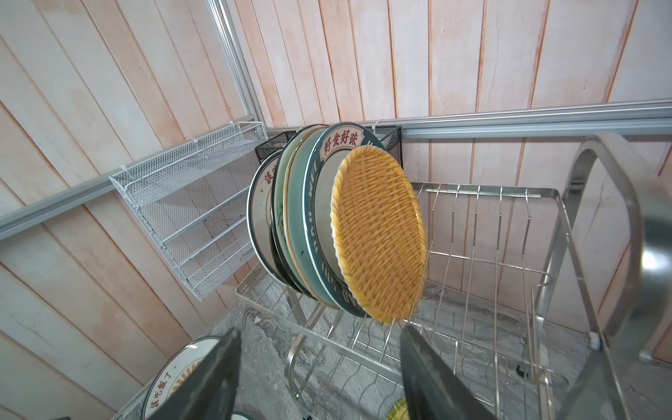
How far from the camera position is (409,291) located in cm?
26.5

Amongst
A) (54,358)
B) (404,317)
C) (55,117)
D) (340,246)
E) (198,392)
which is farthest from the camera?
(54,358)

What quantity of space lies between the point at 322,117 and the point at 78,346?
0.73 metres

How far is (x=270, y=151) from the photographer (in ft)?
1.89

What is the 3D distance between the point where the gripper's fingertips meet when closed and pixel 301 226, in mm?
109

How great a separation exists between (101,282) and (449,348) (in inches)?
29.70

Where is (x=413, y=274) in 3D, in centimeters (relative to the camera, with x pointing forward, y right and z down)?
(27.8, 11.1, 7.6)

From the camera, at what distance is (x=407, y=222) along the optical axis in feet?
0.99

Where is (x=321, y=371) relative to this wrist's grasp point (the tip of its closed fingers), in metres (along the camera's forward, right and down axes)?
(0.399, 0.005, 0.276)

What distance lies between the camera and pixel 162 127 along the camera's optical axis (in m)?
0.56

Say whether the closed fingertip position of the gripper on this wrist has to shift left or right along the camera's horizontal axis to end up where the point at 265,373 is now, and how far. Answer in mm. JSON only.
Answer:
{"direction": "left", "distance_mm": 117}

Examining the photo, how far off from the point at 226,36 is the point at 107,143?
37.6 centimetres

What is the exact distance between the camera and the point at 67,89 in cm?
44.5

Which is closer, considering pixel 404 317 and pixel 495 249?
pixel 404 317

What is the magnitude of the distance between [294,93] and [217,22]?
257mm

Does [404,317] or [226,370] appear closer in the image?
[226,370]

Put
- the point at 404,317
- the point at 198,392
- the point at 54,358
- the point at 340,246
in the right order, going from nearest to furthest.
the point at 198,392 < the point at 340,246 < the point at 404,317 < the point at 54,358

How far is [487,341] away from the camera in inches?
18.04

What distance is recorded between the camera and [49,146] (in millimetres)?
438

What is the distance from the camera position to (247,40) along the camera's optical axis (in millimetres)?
618

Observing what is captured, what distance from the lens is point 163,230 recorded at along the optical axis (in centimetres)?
58.7

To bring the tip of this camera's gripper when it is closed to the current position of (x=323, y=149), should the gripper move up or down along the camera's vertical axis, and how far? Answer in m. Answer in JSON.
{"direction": "up", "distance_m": 0.102}

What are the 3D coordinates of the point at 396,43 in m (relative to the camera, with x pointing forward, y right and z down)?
(0.422, 0.138, -0.272)

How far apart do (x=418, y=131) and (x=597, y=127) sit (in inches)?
8.57

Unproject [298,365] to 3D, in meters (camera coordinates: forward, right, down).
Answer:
(0.517, -0.047, 0.328)

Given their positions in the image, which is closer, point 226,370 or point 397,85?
point 226,370

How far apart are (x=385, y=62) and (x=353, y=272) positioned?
40.4 centimetres
